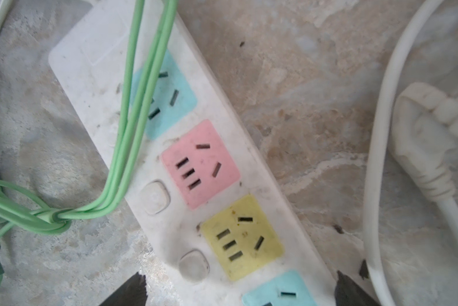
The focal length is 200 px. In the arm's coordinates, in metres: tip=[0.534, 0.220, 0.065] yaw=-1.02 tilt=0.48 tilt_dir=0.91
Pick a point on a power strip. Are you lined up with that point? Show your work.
Power strip: at (251, 276)
Going straight down, the gripper lands at: (239, 275)
Offset right in the image ≈ 0.006 m
Offset up in the image ≈ 0.000 m
Image right, in the arm's axes = (cos(yaw), sin(yaw)) = (cos(-1.02), sin(-1.02)) = (0.523, -0.852)
Image up, in the arm's axes = (-sin(yaw), cos(yaw)) = (0.852, 0.523)
Move = offset right * image right + offset up * image up = 0.006 * (0.523, -0.852) + 0.000 * (0.852, 0.523) = (0.003, -0.005) m
Goal = tip + move = (0.534, 0.220) + (0.003, -0.005) = (0.537, 0.215) m
Length of the move = sqrt(0.003^2 + (-0.005)^2) = 0.006 m
Lined up (within 0.02 m)? 0.006 < 0.02, so yes
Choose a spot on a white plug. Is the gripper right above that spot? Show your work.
White plug: at (435, 125)
Going straight down, the gripper lands at: (239, 275)
Offset right in the image ≈ 0.089 m
Offset up in the image ≈ 0.071 m
Image right, in the arm's axes = (cos(yaw), sin(yaw)) = (cos(-1.02), sin(-1.02)) = (0.523, -0.852)
Image up, in the arm's axes = (-sin(yaw), cos(yaw)) = (0.852, 0.523)
Move = offset right * image right + offset up * image up = 0.089 * (0.523, -0.852) + 0.071 * (0.852, 0.523) = (0.107, -0.039) m
Goal = tip + move = (0.534, 0.220) + (0.107, -0.039) = (0.641, 0.181) m
Length of the move = sqrt(0.107^2 + (-0.039)^2) = 0.114 m
Lined up (within 0.02 m)? 0.114 >= 0.02, so no
